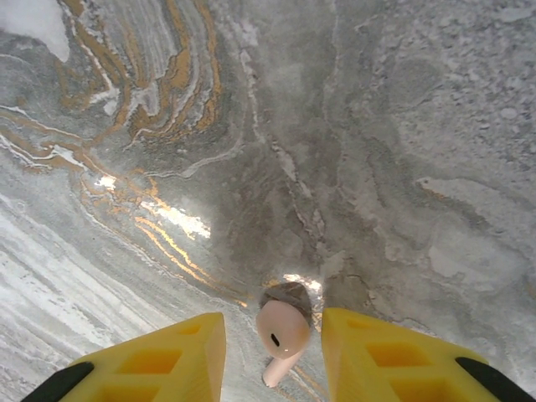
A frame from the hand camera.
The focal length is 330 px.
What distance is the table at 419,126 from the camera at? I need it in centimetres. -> 7.9
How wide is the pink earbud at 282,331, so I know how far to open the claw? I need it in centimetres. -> 1.4
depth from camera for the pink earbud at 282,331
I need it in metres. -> 0.096
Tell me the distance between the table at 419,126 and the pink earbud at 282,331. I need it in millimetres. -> 67
